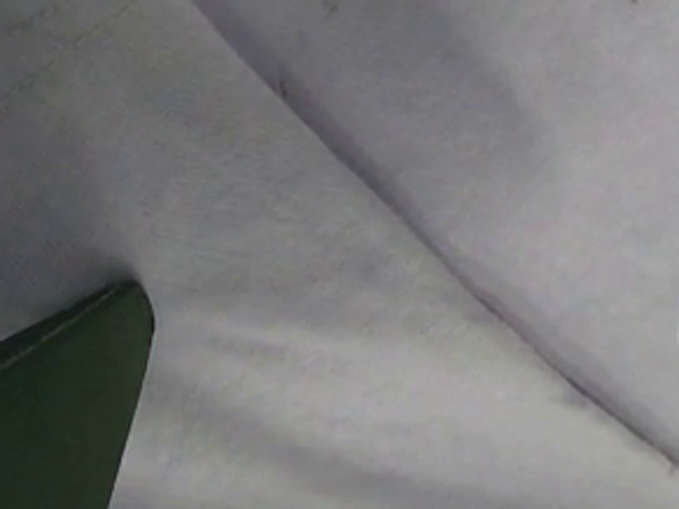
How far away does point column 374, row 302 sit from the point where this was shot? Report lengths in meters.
0.164
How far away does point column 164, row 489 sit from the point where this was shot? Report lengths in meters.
0.174
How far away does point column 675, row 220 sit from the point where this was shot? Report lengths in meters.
0.186
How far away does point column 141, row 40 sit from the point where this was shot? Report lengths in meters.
0.129
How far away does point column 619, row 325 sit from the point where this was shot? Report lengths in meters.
0.195
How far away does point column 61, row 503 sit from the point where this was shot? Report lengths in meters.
0.121
